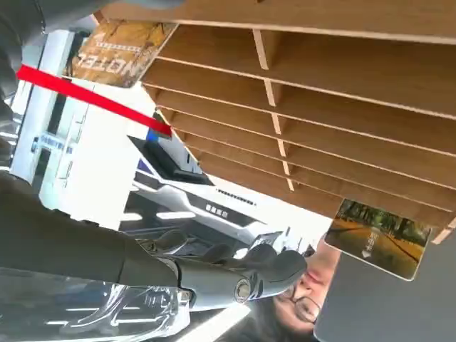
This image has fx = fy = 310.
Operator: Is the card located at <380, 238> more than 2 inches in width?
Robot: no
